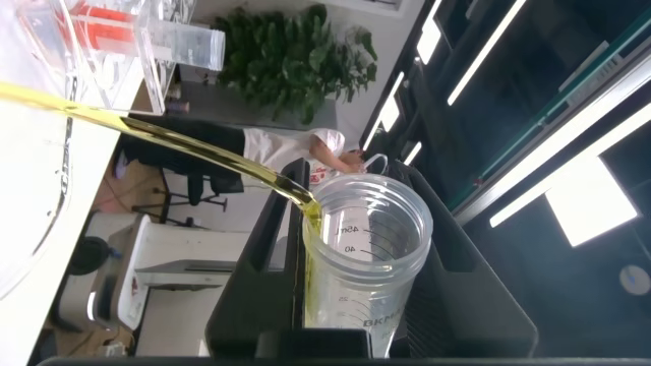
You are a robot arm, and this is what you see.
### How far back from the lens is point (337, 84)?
312.8cm

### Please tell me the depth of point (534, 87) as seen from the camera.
314.7cm

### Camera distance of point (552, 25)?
295.8cm

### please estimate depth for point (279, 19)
273.3cm

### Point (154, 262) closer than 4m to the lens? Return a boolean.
true

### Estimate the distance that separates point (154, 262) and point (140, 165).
108.6cm

